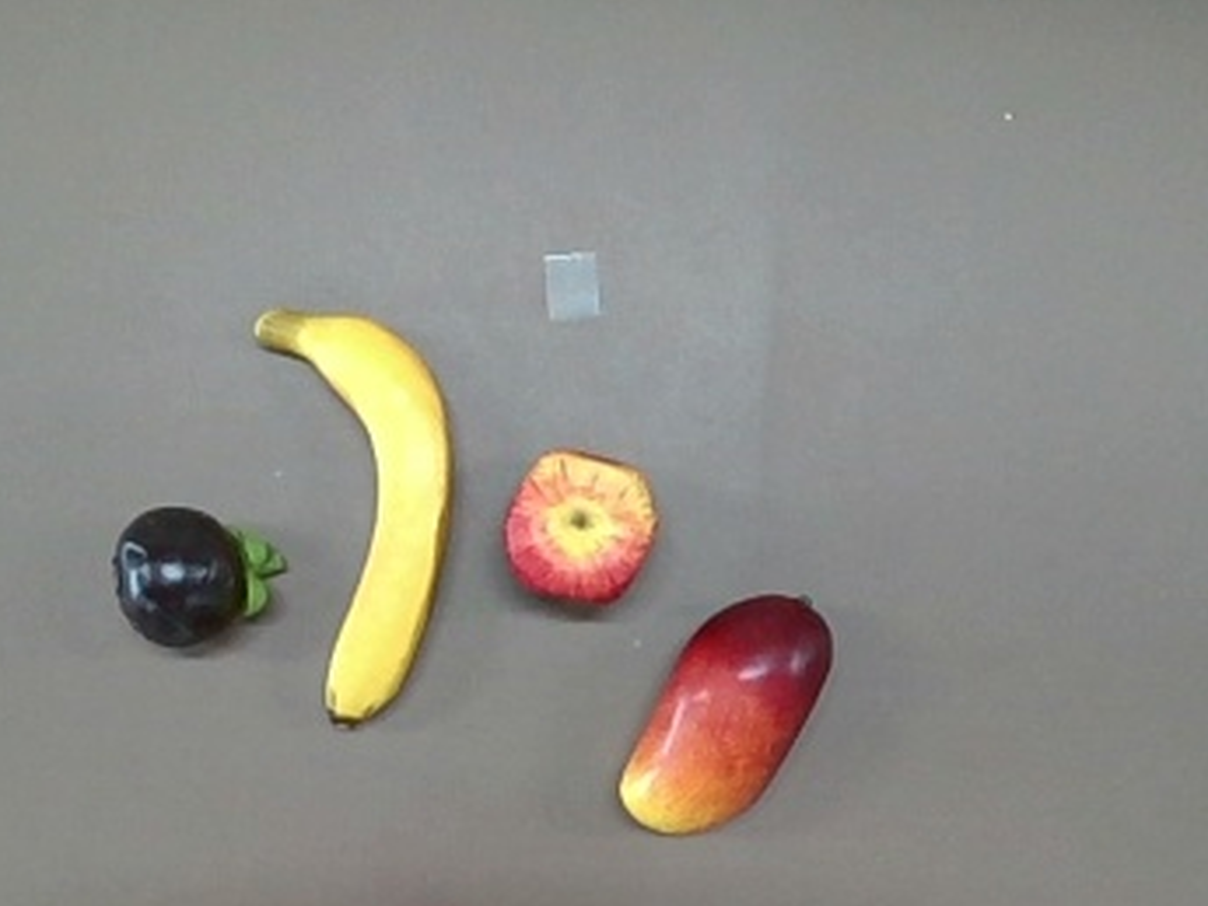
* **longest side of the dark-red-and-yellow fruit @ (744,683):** 0.118 m
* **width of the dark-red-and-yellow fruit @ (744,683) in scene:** 0.061 m
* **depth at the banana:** 0.603 m
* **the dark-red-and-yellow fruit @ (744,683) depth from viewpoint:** 0.586 m
